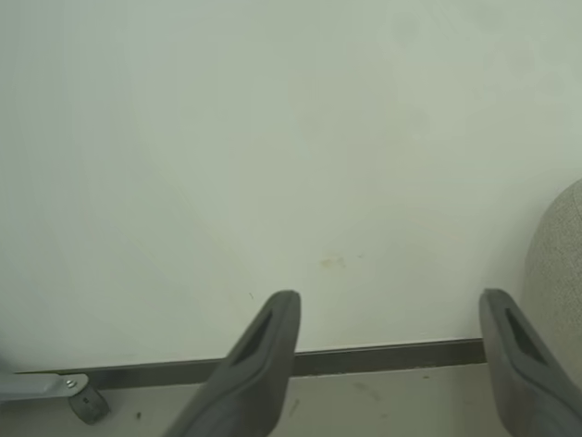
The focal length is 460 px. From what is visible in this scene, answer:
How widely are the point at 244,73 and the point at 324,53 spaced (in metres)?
0.084

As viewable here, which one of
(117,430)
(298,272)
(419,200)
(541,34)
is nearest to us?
(541,34)

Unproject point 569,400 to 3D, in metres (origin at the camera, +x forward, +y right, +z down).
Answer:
(0.065, 0.046, 0.030)

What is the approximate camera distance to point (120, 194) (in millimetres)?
614

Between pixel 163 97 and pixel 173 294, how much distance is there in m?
0.273

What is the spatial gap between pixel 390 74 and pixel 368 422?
43.4cm

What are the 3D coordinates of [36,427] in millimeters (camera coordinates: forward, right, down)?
(795, -411, 340)

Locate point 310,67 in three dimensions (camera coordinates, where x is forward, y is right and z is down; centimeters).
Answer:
(47.5, 2.2, -14.6)

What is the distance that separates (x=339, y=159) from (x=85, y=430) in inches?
23.48

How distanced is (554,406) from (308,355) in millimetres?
628

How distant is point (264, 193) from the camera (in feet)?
1.838

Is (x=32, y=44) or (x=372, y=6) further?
(x=32, y=44)

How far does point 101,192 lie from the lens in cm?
61.9

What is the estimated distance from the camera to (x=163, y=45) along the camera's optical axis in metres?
0.508

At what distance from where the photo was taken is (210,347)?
71.9 centimetres

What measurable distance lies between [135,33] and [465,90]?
12.76 inches

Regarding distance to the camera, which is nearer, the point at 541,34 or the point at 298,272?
the point at 541,34

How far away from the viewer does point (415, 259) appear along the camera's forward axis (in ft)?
1.794

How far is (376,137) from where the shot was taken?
0.489 m

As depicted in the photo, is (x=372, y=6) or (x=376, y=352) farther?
(x=376, y=352)

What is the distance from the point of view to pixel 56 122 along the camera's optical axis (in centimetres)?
58.6

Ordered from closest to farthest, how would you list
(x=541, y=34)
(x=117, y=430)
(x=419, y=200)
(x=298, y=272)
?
(x=541, y=34) < (x=419, y=200) < (x=298, y=272) < (x=117, y=430)

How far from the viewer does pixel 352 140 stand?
498 millimetres
